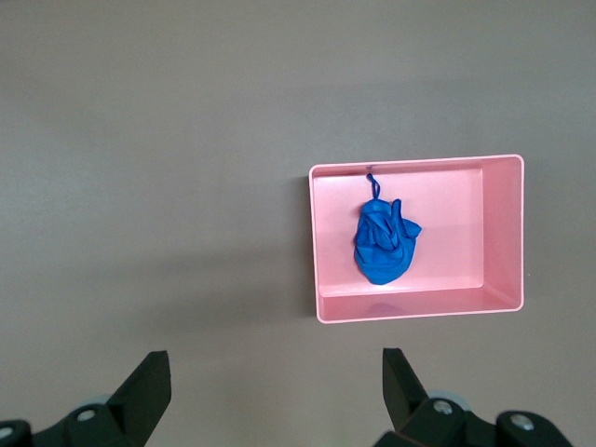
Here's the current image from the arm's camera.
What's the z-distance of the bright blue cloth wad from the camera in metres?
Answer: 0.585 m
